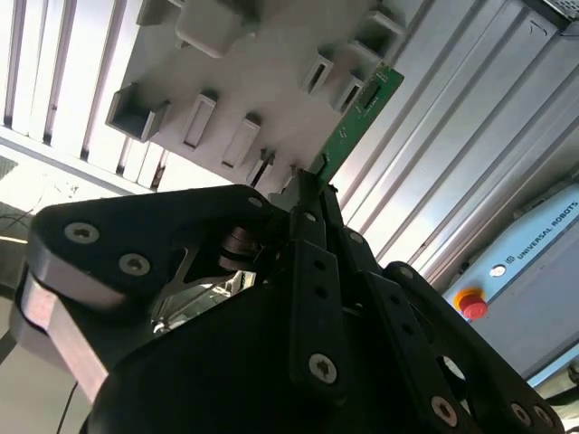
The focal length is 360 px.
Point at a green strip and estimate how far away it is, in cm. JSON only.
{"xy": [384, 81], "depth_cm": 14.9}
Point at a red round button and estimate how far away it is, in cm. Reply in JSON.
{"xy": [473, 306], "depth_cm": 40.5}
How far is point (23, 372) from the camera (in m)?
1.38
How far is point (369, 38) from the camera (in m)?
0.31
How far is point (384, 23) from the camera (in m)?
0.28
